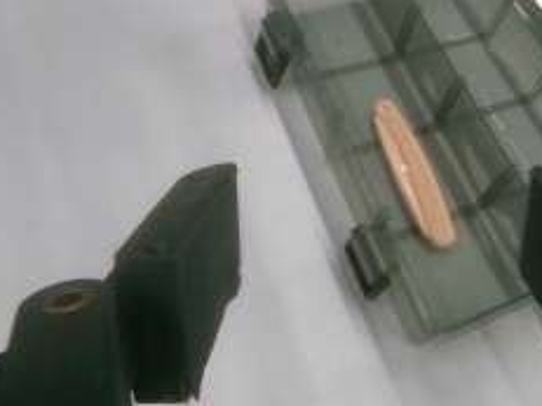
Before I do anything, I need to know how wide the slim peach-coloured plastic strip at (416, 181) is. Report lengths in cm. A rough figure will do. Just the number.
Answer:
2
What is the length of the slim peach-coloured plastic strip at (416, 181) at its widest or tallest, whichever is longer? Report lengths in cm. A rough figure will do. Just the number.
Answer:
8
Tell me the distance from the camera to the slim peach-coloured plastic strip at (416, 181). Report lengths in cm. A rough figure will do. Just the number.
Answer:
24
